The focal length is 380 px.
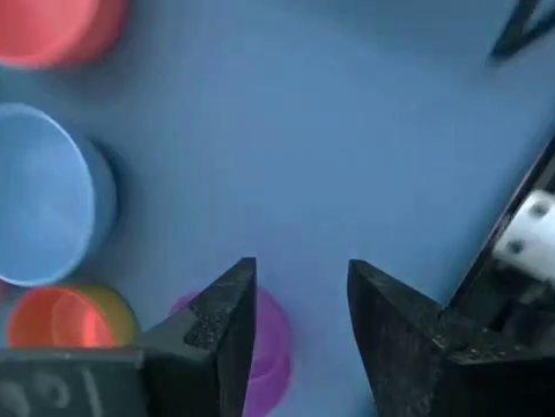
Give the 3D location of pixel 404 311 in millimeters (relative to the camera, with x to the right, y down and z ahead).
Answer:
(24, 19, 71)

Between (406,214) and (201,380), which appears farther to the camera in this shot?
(406,214)

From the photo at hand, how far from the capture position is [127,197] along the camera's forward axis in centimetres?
34.4

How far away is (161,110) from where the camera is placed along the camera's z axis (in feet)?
1.09

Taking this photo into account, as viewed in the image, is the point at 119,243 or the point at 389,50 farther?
the point at 119,243

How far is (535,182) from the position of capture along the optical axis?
254 millimetres

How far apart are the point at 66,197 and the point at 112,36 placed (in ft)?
0.53

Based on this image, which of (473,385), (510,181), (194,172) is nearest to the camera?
(473,385)

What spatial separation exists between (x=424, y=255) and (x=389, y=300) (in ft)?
0.72

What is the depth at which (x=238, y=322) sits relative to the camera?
75 millimetres

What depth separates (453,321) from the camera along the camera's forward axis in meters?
0.07

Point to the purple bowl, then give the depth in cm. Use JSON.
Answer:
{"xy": [271, 341], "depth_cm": 30.4}

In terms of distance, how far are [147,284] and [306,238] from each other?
0.16 meters

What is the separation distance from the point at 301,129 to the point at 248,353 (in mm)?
234

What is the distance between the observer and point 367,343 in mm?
89

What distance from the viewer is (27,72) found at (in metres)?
0.37

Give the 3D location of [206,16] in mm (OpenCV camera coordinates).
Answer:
(-61, -165, 317)

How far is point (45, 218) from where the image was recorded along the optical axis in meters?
0.36
